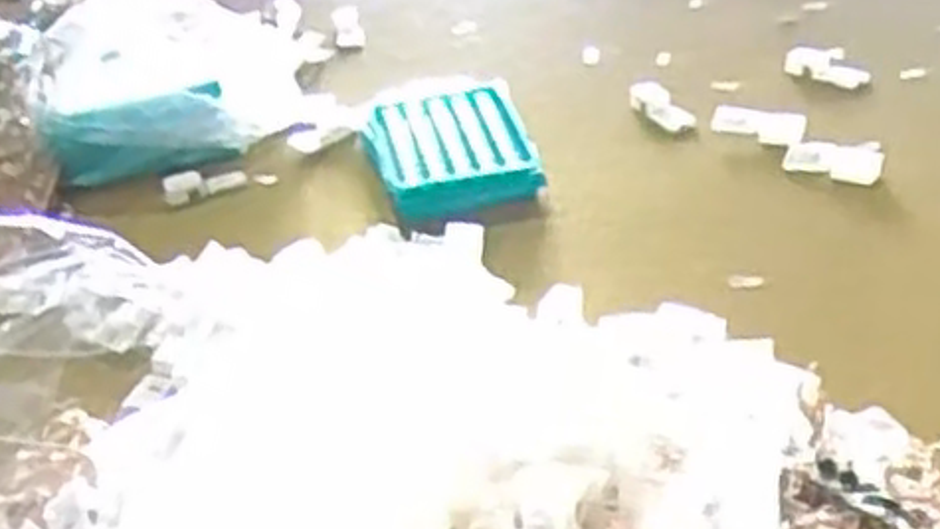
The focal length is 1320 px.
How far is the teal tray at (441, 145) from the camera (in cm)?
85.7
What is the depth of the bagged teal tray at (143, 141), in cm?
89.3
